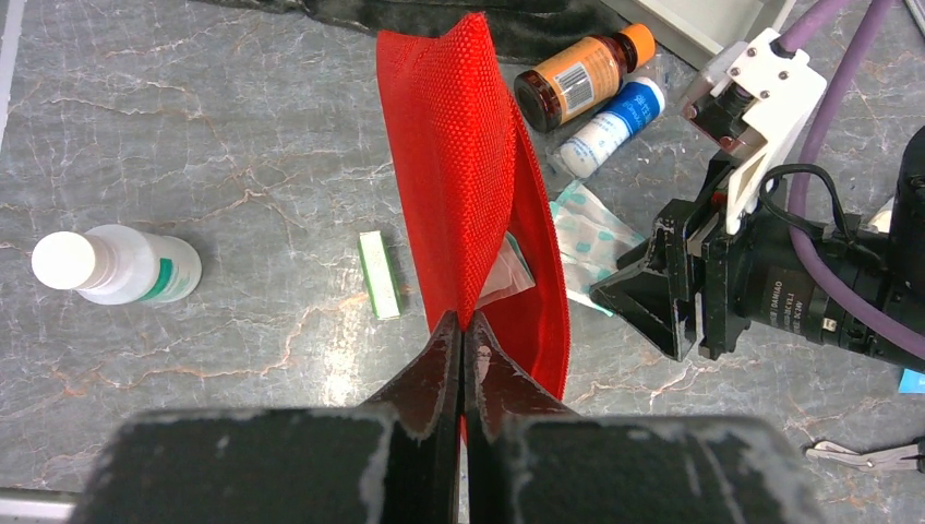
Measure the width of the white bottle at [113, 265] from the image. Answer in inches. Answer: 1.8 in
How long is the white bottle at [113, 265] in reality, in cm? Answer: 10.1 cm
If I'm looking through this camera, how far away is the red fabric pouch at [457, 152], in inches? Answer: 4.1 in
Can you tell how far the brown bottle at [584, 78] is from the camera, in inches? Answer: 12.4 in
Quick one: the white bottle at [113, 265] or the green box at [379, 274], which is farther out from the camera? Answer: The green box
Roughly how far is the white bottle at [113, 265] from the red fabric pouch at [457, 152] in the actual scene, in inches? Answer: 9.1 in
